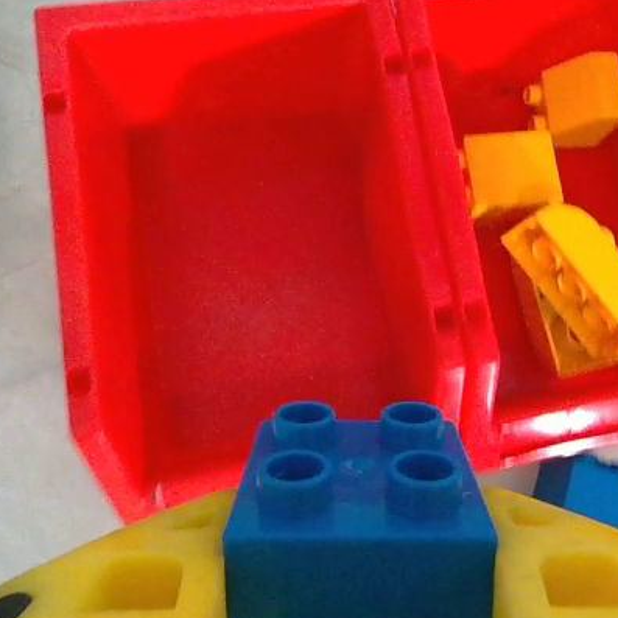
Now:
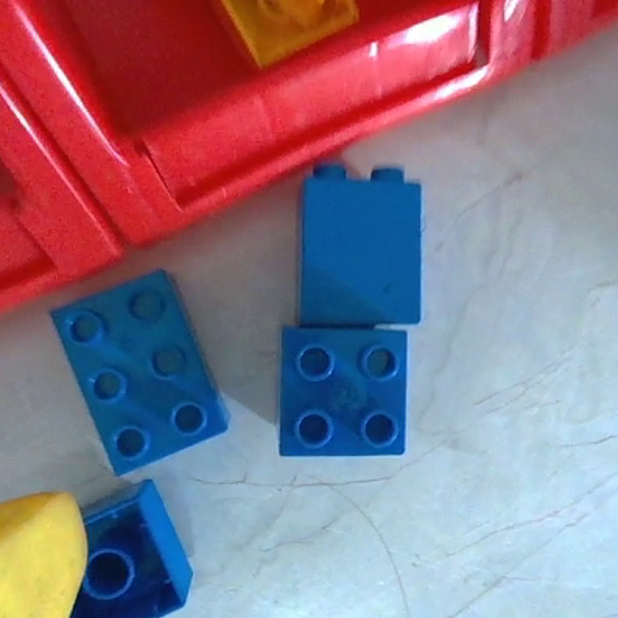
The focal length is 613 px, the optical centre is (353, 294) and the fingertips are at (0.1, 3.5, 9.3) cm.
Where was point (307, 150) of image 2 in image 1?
[583, 443]
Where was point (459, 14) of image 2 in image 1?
out of view
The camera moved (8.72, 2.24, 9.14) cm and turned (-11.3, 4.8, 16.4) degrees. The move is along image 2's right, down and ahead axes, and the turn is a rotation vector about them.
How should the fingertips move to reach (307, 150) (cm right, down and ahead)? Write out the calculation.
In image 1: (583, 443)
Lens distortion: small
With the camera's turn undone = (583, 443) rotated by (11.3, -4.8, -16.4) degrees = (537, 258)
Shift in x = 537 - 307 = 230 px
Pixels from centre = 537 - 353 = 184 px
Depth = (focal length * move right - pixels from centre * move ahead) / shift = (613 * 8.72 - 184 * 9.14) / 230 = (5345.36 - 1681.76) / 230 = 3663.6 / 230 = 15.9 cm
Right of the camera = (x - centre x) * depth / focal length = (307 - 353) * 15.9 / 613 = -1.2 cm
Down from the camera = (y - centre y) * depth / focal length = (150 - 294) * 15.9 / 613 = -3.7 cm
Offset = (right, down, depth) - fingertips = (-1.2, -3.7, 15.9) - (0.1, 3.5, 9.3) = (-1.3, -7.2, 6.6) cm
Between the fingers? no
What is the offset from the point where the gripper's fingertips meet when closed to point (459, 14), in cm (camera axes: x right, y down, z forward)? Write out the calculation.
In image 1: out of view, so can't triangulate
Estimated depth ~ 15.3 cm
Right of the camera = (x - centre x) * depth / focal length = (459 - 353) * 15.3 / 613 = 2.6 cm
Down from the camera = (y - centre y) * depth / focal length = (14 - 294) * 15.3 / 613 = -7.0 cm
Offset = (right, down, depth) - fingertips = (2.6, -7.0, 15.3) - (0.1, 3.5, 9.3) = (2.5, -10.5, 6.0) cm
Between the fingers? no
